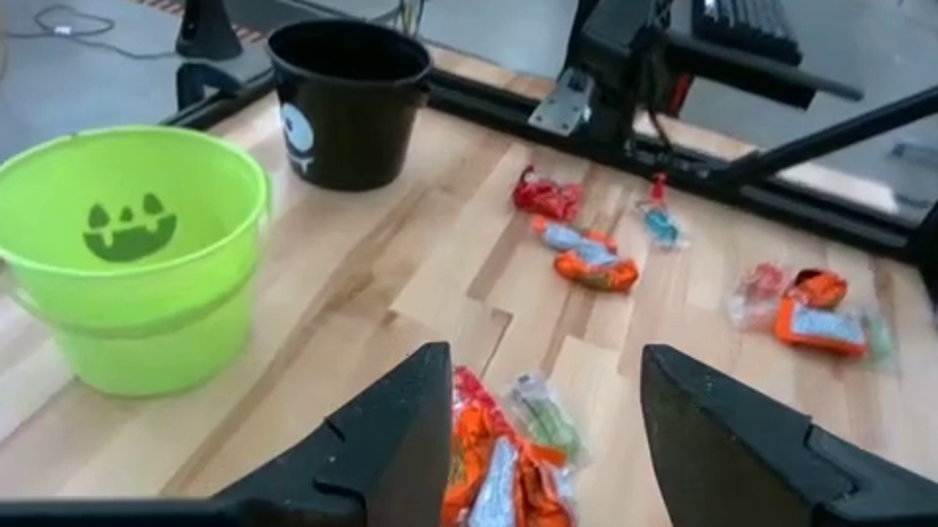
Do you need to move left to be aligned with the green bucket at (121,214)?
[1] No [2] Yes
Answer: [2] Yes
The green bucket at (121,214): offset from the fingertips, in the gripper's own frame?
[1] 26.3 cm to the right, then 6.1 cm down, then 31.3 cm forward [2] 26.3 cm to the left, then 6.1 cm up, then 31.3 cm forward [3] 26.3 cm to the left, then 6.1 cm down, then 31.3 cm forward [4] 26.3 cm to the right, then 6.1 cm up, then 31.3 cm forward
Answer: [3] 26.3 cm to the left, then 6.1 cm down, then 31.3 cm forward
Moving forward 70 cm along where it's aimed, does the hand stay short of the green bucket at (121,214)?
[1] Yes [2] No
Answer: [2] No
